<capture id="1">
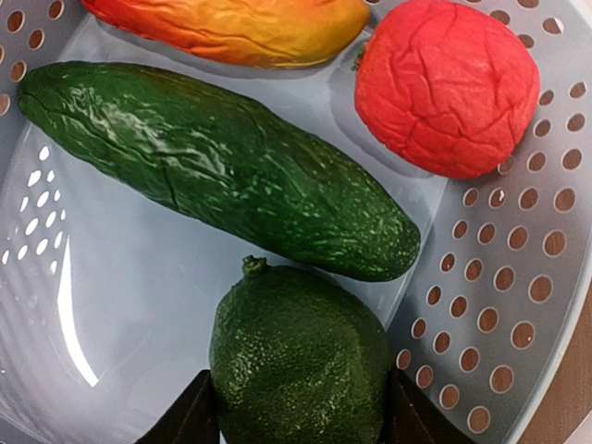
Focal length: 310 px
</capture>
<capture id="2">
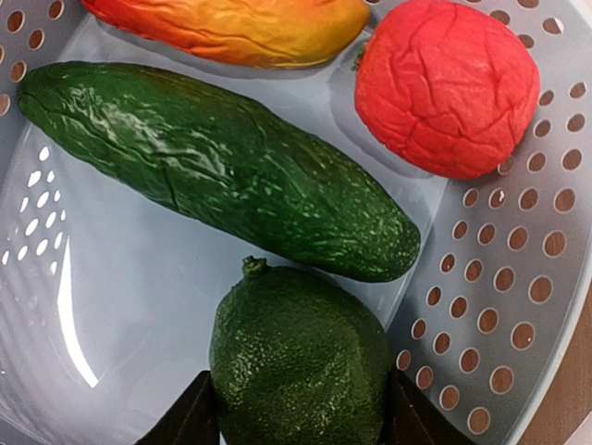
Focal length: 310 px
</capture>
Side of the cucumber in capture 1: left.
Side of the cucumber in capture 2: left.
